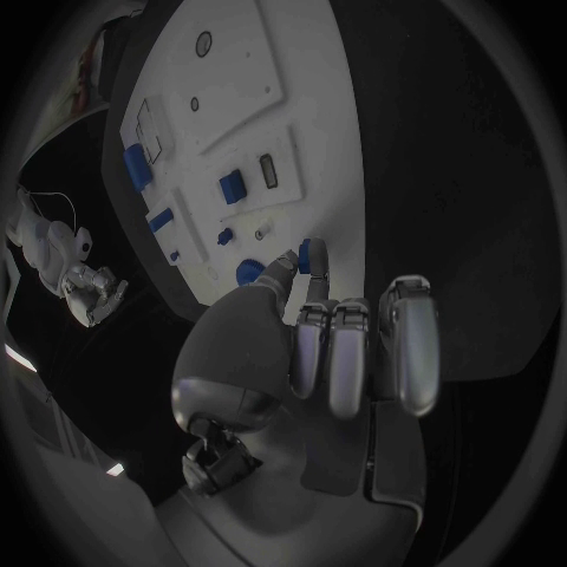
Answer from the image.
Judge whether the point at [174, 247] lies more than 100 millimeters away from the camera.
yes
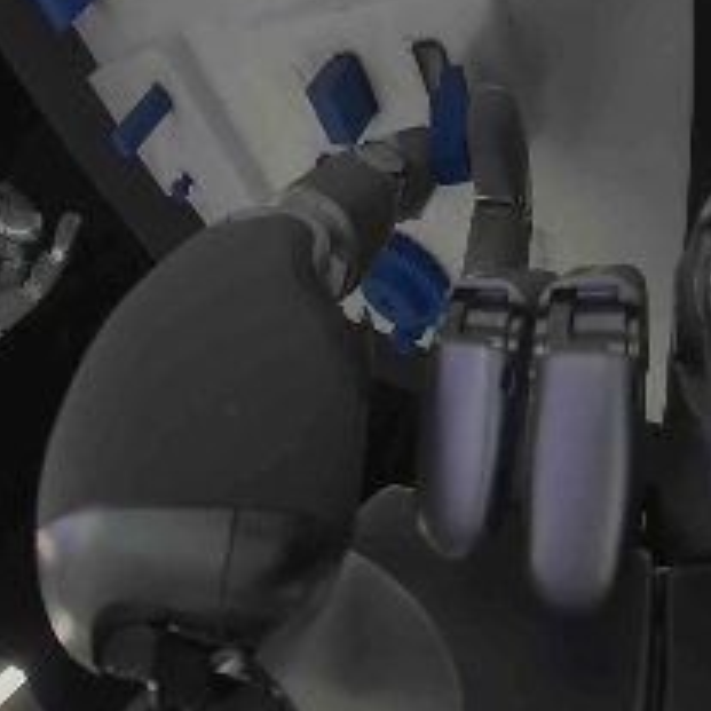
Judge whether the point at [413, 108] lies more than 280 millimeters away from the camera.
no
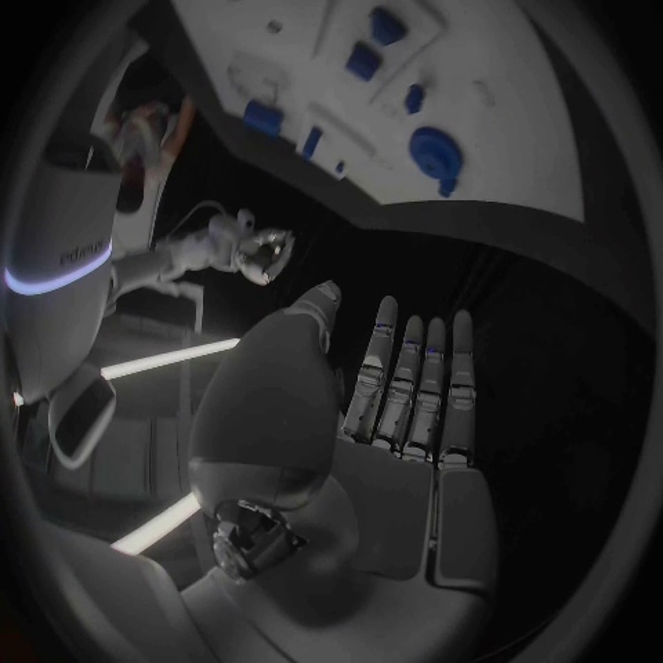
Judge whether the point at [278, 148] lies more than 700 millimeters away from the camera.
no
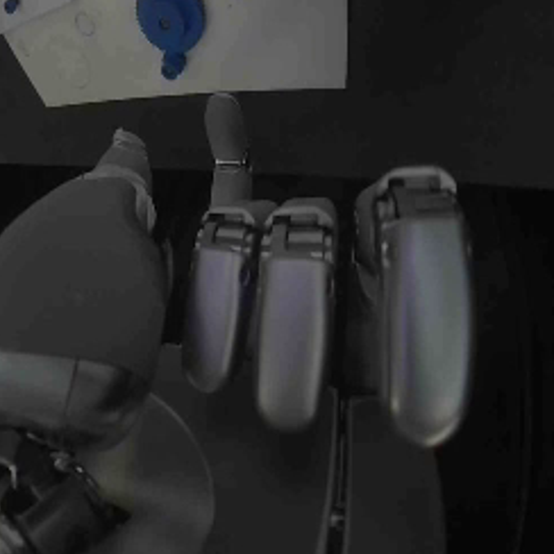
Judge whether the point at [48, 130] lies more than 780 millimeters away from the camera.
no
